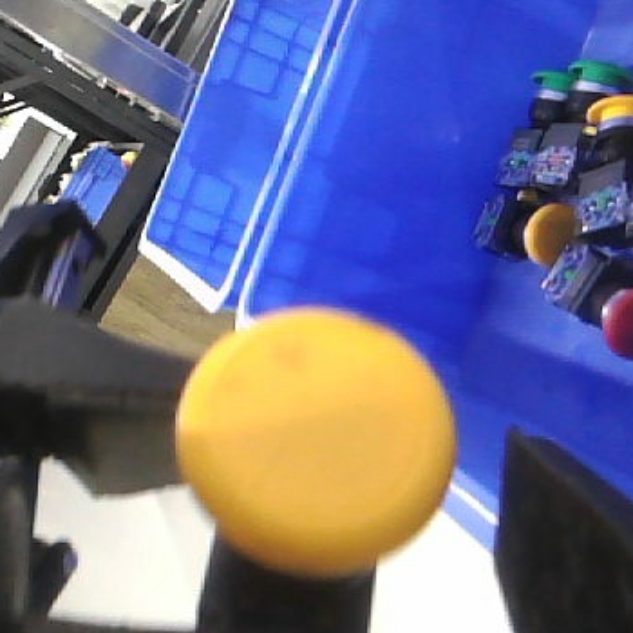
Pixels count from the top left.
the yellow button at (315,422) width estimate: 35 mm.
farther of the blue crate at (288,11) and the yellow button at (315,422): The blue crate.
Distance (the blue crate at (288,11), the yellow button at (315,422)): 873 mm.
